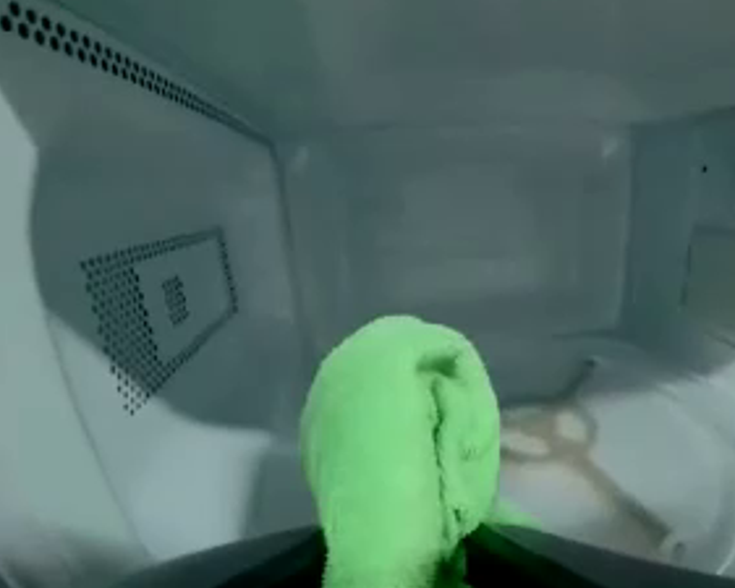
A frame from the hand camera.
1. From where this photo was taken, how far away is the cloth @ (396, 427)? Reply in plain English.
Roughly 79 mm from the viewpoint.
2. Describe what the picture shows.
A gripper holds a folded bright green cloth inside what looks like an empty microwave, with perforated vents on the left wall and a roller ring under the glass turntable.
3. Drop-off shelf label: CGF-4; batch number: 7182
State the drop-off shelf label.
CGF-4
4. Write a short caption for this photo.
Green cloth inside a microwave
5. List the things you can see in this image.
A green cloth, dark gripper fingers, perforated vents, a turntable with its support beneath, and pale interior walls.
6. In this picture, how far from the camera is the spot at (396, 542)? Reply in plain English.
About 70 mm from the camera.
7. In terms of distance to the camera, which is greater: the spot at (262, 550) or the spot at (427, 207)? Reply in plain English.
The spot at (427, 207), by depth.
